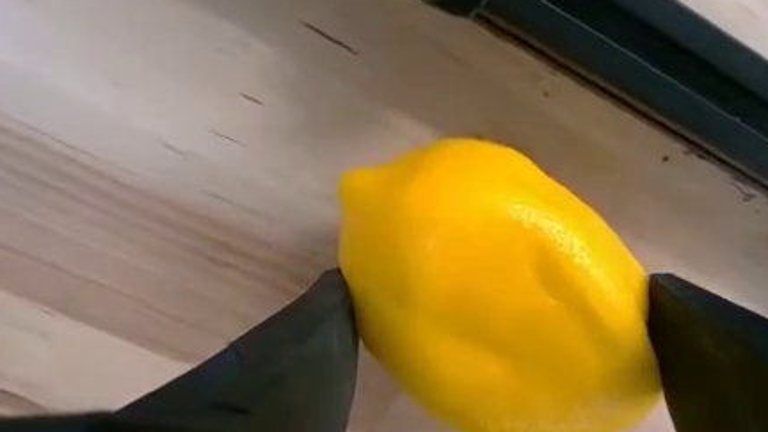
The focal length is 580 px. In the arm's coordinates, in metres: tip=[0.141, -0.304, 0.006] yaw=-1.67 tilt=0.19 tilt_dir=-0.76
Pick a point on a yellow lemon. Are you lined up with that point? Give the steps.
Yellow lemon: pixel (493, 292)
Going straight down, the gripper lands at: (520, 299)
Offset right in the image ≈ -0.007 m
Offset up in the image ≈ 0.007 m
Image right, in the arm's axes = (cos(yaw), sin(yaw)) = (cos(-1.67), sin(-1.67)) = (-0.099, -0.995)
Image up, in the arm's axes = (-sin(yaw), cos(yaw)) = (0.995, -0.099)
Move = offset right * image right + offset up * image up = -0.007 * (-0.099, -0.995) + 0.007 * (0.995, -0.099) = (0.008, 0.006) m
Goal = tip + move = (0.141, -0.304) + (0.008, 0.006) = (0.149, -0.298) m
Distance to move = sqrt(0.008^2 + 0.006^2) = 0.010 m
Lined up (within 0.02 m)? 0.010 < 0.02, so yes
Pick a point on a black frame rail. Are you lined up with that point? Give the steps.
Black frame rail: pixel (717, 91)
Going straight down, the gripper lands at: (520, 299)
Offset right in the image ≈ 0.042 m
Offset up in the image ≈ 0.038 m
Image right, in the arm's axes = (cos(yaw), sin(yaw)) = (cos(-1.67), sin(-1.67)) = (-0.099, -0.995)
Image up, in the arm's axes = (-sin(yaw), cos(yaw)) = (0.995, -0.099)
Move = offset right * image right + offset up * image up = 0.042 * (-0.099, -0.995) + 0.038 * (0.995, -0.099) = (0.034, -0.046) m
Goal = tip + move = (0.141, -0.304) + (0.034, -0.046) = (0.175, -0.350) m
Distance to move = sqrt(0.034^2 + (-0.046)^2) = 0.057 m
Lined up (within 0.02 m)? 0.057 >= 0.02, so no
